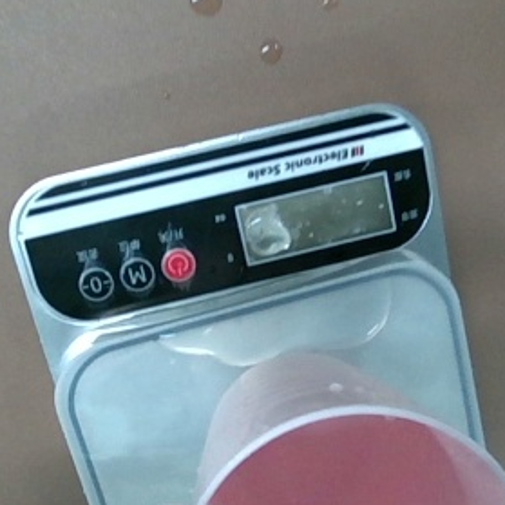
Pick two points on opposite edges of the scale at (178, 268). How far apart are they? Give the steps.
Actual size: about 14.3 cm
Opposite edges: (55, 384), (450, 277)
Size in pixels = sqrt((450 - 55)^2 + (384 - 277)^2) = 409 px
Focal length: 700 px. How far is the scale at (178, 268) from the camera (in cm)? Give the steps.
Depth = focal length * actual size / size in pixels = 700 * 14.3 / 409 = 24.5 cm
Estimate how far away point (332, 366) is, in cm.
22.8
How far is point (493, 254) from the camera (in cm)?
28.2
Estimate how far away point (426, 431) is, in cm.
19.6
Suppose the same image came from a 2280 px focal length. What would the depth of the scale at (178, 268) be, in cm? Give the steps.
Depth = focal length * actual size / size in pixels = 2280 * 14.3 / 409 = 79.7 cm
